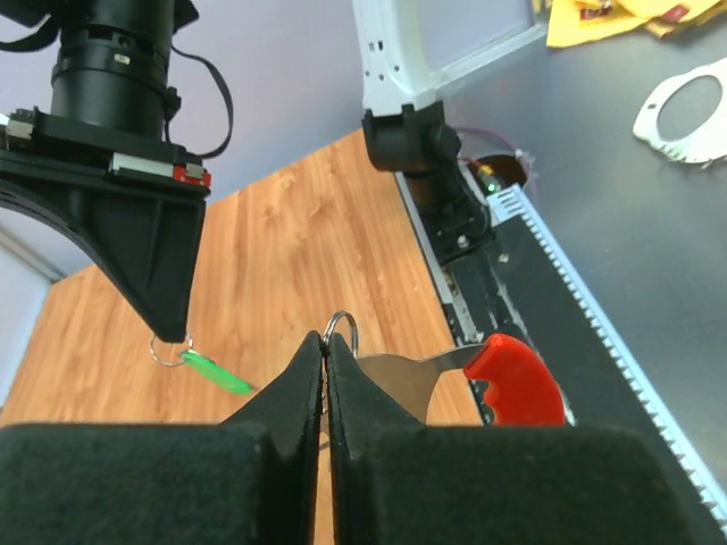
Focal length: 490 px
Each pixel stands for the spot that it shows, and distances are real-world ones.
What is the Euclidean distance between the point at (720,343) and the point at (131,225)? Reply in plain English. -> Measured point to point, the point at (720,343) and the point at (131,225) are 17.1 inches apart.
Which one is farther, camera-wise: the point at (131,225) or the point at (362,267)? Reply in plain English. -> Depth comparison of the point at (131,225) and the point at (362,267): the farther is the point at (362,267).
Does the point at (593,277) or the point at (298,126) sit farther from the camera? Reply in plain English. -> Of the point at (593,277) and the point at (298,126), the camera is farther from the point at (298,126).
Kindly provide the distance between the point at (593,277) and the point at (298,126). Reply in plain English. -> From the point at (593,277) to the point at (298,126) it is 22.1 inches.
